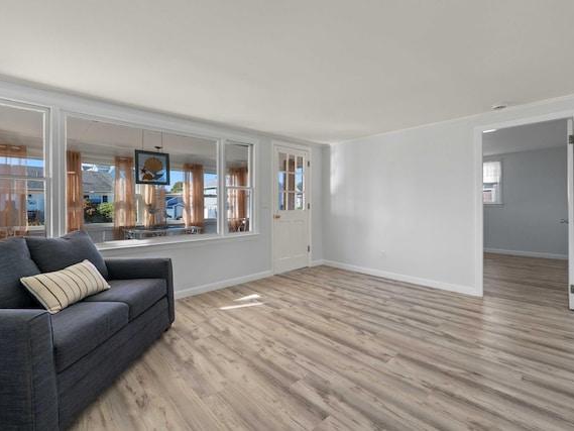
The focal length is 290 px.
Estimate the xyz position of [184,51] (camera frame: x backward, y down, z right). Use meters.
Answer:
(-2.07, -1.20, -0.76)

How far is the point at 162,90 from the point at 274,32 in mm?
1446

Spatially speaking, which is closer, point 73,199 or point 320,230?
point 73,199

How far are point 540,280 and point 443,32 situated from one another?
4.49 metres

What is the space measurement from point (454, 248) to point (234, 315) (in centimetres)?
303

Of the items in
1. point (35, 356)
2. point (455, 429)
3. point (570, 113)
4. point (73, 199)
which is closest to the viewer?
point (35, 356)

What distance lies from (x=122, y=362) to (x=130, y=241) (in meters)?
1.75

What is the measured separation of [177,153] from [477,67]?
4.30 metres

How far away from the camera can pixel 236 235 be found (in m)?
4.25

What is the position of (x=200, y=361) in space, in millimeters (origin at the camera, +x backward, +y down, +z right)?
(-2149, 1113, -664)

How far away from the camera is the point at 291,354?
2.28 meters

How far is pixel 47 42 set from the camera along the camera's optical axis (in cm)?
189

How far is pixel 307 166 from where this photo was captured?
17.4 feet

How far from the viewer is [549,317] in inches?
122

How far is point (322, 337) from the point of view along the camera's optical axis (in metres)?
2.58

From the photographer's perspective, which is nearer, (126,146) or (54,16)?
(54,16)

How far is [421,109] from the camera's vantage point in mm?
3476

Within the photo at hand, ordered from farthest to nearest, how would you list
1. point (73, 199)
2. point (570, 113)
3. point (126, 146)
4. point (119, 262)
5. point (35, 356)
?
point (126, 146), point (73, 199), point (570, 113), point (119, 262), point (35, 356)

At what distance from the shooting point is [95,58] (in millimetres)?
2113

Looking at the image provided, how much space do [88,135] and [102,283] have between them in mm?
2980

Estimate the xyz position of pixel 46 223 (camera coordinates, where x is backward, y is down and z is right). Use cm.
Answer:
(-267, 8, -233)

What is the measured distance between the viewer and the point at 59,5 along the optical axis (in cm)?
154

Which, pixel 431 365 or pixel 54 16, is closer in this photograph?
pixel 54 16
